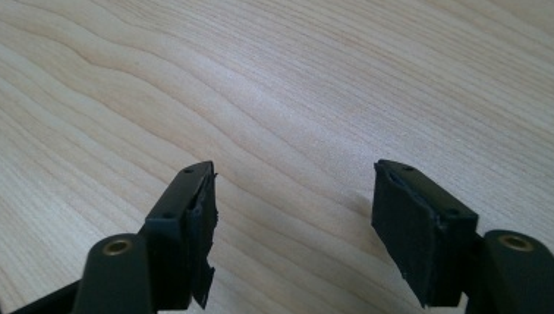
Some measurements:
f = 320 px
Quick one: depth of point <296, 65>? Answer: approx. 14.1 centimetres
Estimate how far from the lens point <230, 5> is. Answer: approx. 15.6 centimetres
Let me know the depth of point <305, 94>. Answer: approx. 13.6 centimetres
Determine whether point <110, 69> is located at a distance greater than 6.5 centimetres from the camera. True or false? Answer: true
checking depth order, point <469, 275> or point <334, 57> nearer the camera? Answer: point <469, 275>
Point <296, 65> and point <230, 5>: distance? Answer: approx. 4.9 centimetres
